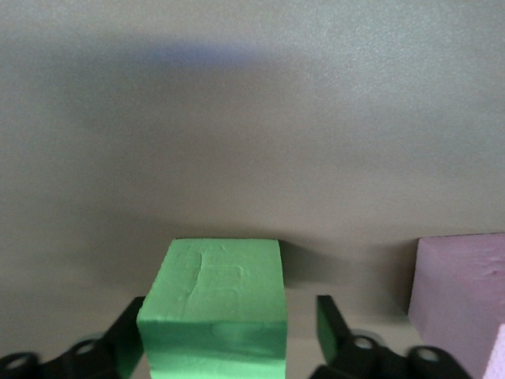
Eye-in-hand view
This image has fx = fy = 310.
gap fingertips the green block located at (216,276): 4.0 cm.
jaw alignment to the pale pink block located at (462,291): 10.2 cm to the right, 1.9 cm up.
